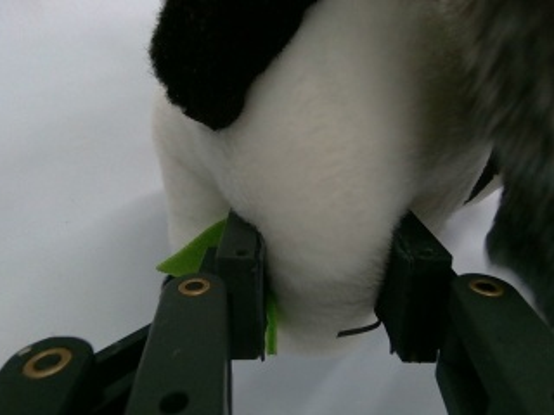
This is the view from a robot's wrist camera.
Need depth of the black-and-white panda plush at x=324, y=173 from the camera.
3.1 in
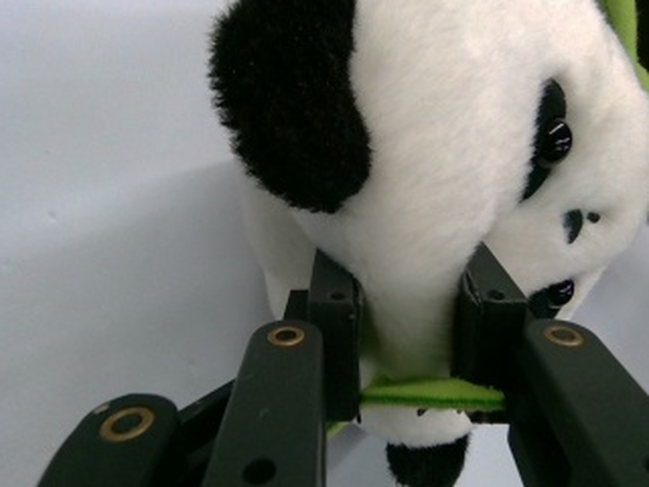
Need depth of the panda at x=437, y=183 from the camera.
3.7 in
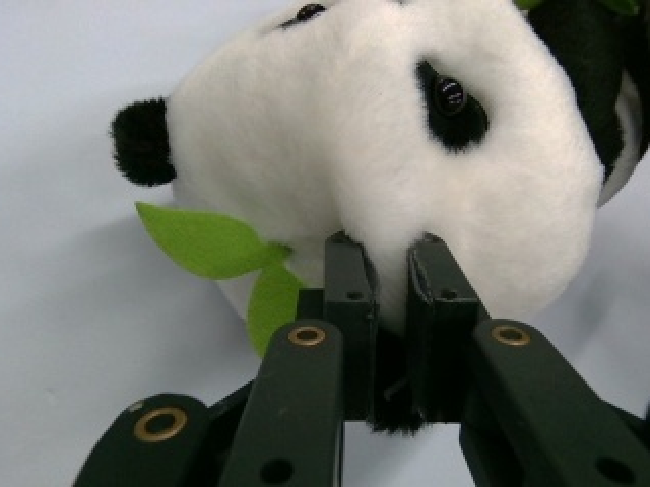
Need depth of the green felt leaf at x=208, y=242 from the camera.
5.3 in
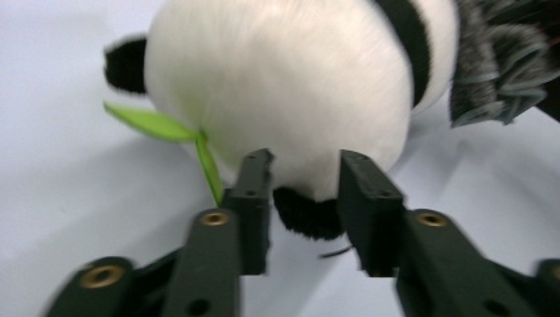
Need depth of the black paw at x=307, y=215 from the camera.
4.8 in
